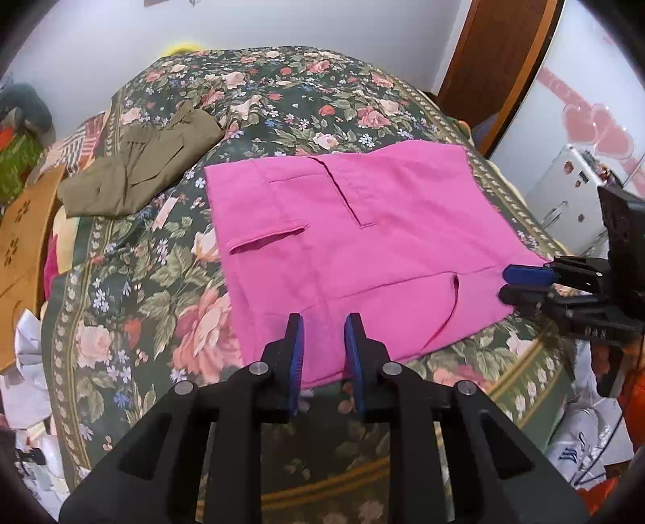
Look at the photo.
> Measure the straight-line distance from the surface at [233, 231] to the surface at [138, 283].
14.8 centimetres
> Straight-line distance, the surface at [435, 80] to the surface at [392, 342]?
259.6 centimetres
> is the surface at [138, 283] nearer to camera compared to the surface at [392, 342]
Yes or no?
no
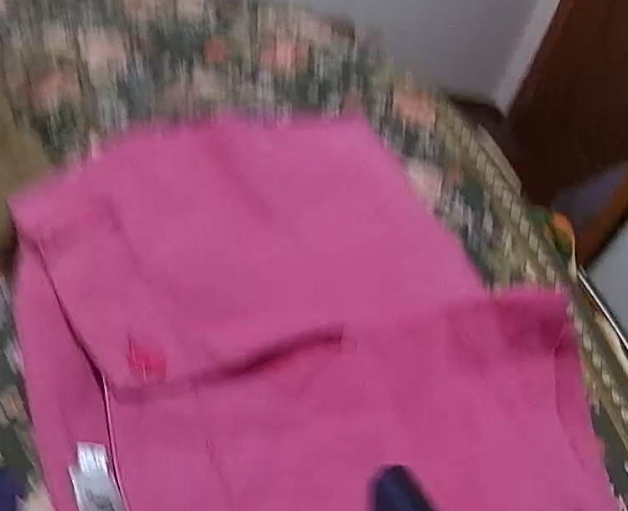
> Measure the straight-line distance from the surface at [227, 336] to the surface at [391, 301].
11.4 centimetres
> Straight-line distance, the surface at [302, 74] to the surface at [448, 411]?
40.9 centimetres
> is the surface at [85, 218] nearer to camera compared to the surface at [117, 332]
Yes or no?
no
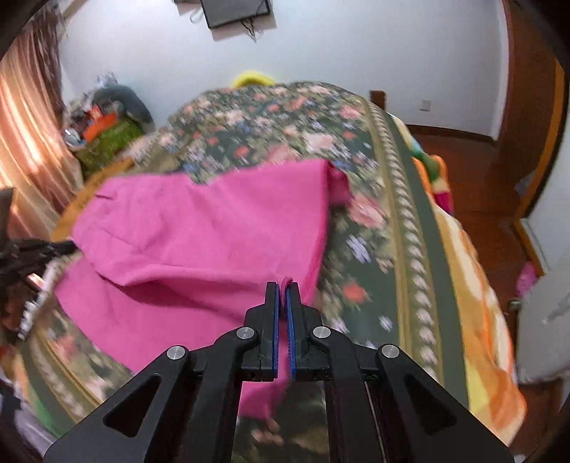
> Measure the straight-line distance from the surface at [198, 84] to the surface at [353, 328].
169.2 centimetres
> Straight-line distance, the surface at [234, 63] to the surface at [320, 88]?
105.0 centimetres
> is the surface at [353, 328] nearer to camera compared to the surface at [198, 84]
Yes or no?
yes
